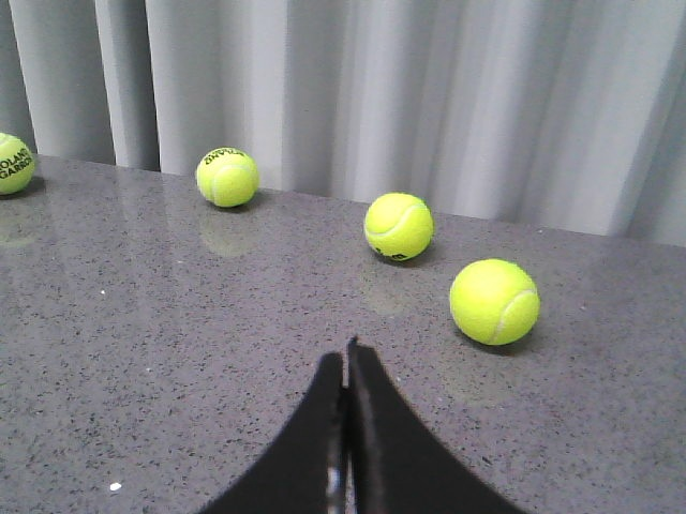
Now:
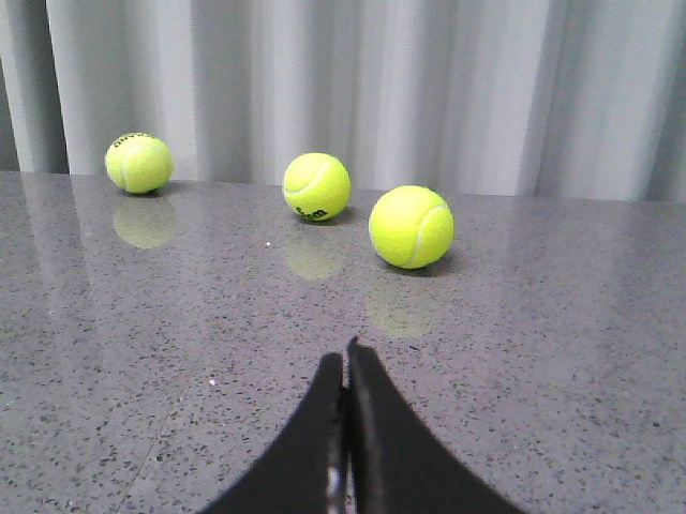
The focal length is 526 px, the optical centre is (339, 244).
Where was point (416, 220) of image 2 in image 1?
[501, 304]
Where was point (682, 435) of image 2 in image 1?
out of view
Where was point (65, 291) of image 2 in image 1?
[161, 342]
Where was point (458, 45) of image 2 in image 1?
[566, 72]
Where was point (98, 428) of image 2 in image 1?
out of view
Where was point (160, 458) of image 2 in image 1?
out of view
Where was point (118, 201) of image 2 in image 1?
[206, 216]
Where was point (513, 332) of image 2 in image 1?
[590, 449]
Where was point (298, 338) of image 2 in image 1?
hidden
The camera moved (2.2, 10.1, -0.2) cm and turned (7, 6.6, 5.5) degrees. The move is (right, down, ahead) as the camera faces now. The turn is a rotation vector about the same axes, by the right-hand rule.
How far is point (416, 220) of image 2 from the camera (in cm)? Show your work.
In image 1: (501, 304)
Lens distortion: small
Without the rotation = (501, 304) rotated by (-7, -6.6, -5.5) degrees = (447, 355)
Parallax in y = 355 − 220 = 135 px
Pixels from centre = 355 − 244 = 111 px
Depth = (focal length × move down − pixels from centre × move ahead) / parallax = (526 × 10.1 − 111 × (-0.2)) / 135 = (5312.6 − (-22.2)) / 135 = 5334.8 / 135 = 39.5 cm
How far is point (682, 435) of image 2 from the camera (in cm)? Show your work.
In image 1: out of view, so can't triangulate
Depth ≈ 25.7 cm
